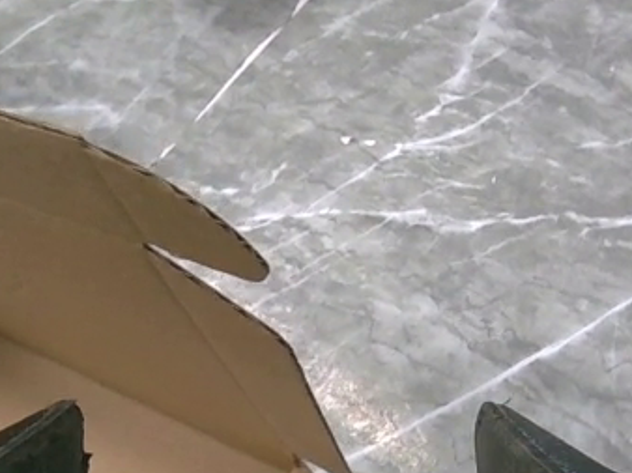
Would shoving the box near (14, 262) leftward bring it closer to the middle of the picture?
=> no
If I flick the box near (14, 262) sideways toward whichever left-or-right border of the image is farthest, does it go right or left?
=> right
